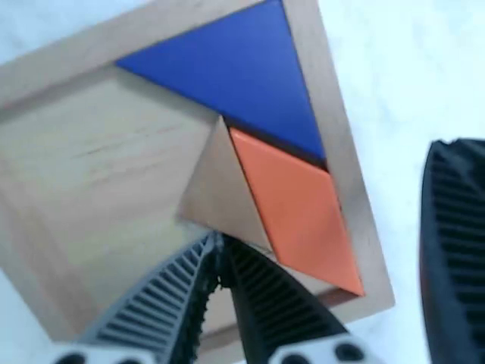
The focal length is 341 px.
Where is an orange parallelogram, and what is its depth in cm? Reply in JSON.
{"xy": [299, 212], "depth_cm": 10.9}
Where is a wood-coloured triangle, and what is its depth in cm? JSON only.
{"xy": [220, 196], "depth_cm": 10.6}
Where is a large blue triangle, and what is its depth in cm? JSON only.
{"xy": [242, 68], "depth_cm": 9.6}
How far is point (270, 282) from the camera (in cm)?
9.1
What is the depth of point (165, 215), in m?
0.116
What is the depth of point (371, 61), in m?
0.106
